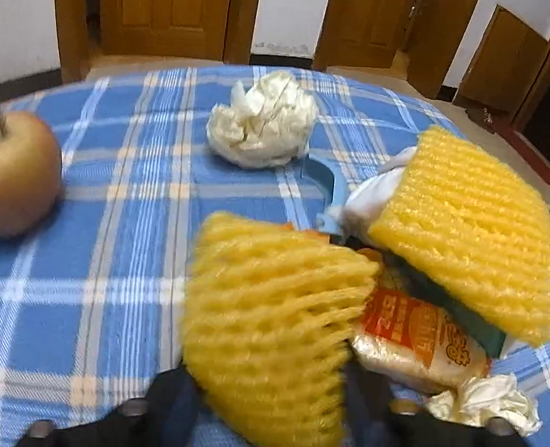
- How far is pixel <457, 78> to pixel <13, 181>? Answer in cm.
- My estimate is 253.2 cm.
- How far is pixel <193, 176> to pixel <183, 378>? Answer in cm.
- My estimate is 13.0 cm.
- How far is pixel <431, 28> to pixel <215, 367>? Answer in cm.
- My estimate is 252.8 cm.
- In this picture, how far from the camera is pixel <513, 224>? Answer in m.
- Approximately 0.102 m.
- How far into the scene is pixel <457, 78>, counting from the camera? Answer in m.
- I'd say 1.948 m.
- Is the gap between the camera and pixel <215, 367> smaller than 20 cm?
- Yes
